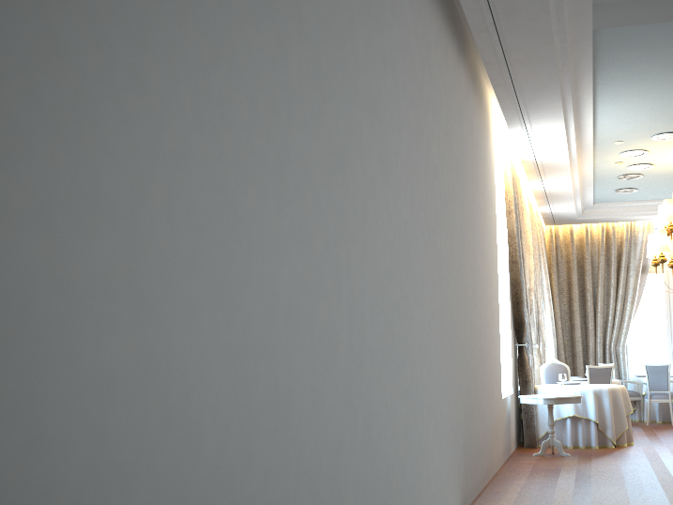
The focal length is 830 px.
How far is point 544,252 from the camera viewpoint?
53.1 feet

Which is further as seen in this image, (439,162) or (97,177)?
(439,162)

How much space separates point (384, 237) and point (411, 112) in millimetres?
1247

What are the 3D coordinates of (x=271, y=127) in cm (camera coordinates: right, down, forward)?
(-24, -46, 309)

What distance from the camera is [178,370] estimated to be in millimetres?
2334

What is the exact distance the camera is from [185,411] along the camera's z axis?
2360 millimetres

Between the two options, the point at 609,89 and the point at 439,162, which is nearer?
the point at 439,162

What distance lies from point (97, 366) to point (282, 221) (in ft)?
4.26

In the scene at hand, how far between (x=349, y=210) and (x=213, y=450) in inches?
69.2

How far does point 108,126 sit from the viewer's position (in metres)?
2.05

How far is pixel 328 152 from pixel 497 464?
260 inches

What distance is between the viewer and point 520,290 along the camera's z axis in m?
11.7

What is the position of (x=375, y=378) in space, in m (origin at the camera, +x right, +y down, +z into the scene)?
(0.21, 0.66, 4.36)

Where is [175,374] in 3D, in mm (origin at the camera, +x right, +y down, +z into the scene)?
(-439, 336, 2318)

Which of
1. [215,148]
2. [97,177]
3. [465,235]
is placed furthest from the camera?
[465,235]

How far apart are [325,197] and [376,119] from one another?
1.12 m

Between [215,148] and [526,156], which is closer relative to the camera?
[215,148]

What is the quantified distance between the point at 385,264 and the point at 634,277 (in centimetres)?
1371

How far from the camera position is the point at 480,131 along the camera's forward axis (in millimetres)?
9126

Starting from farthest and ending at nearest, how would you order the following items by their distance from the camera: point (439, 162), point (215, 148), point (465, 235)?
point (465, 235) > point (439, 162) > point (215, 148)

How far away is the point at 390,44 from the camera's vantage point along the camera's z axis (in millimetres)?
5049

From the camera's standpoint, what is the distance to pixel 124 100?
2.13m

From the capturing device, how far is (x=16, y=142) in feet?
5.68
